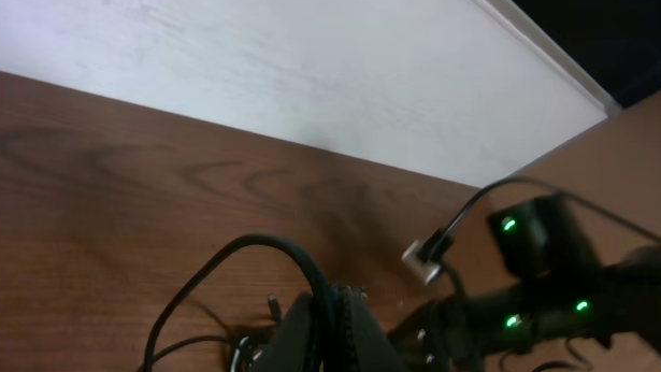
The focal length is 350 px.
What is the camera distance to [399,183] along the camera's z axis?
31.38 inches

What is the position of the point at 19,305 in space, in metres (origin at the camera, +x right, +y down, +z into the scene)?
(-0.278, 0.107, 0.308)

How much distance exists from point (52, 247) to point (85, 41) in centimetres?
23.2

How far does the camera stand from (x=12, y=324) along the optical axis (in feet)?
0.98

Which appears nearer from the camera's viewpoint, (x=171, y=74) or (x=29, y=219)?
(x=29, y=219)

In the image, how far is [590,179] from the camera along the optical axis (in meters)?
0.84

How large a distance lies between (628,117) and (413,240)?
0.59 meters

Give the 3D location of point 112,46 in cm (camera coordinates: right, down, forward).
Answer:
(-25.7, -16.4, 40.8)

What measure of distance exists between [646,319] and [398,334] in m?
0.19

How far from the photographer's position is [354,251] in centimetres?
59.7

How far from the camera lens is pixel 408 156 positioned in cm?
79.2

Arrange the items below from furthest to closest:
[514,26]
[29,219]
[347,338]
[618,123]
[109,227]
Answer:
[618,123] > [514,26] > [109,227] > [29,219] > [347,338]

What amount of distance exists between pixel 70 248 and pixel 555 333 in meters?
0.47

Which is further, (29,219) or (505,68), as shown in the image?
(505,68)

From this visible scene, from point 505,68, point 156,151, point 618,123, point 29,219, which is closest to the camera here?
point 29,219

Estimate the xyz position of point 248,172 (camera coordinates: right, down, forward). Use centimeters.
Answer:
(-12.8, -2.1, 54.8)

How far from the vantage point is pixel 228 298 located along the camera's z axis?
42.5 centimetres

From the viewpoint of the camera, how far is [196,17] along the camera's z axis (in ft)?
1.32

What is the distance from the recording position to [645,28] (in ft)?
2.23

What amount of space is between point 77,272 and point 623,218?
1.01 meters

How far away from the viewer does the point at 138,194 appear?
0.42 meters

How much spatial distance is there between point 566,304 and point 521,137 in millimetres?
643

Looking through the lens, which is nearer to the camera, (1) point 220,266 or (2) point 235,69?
(1) point 220,266
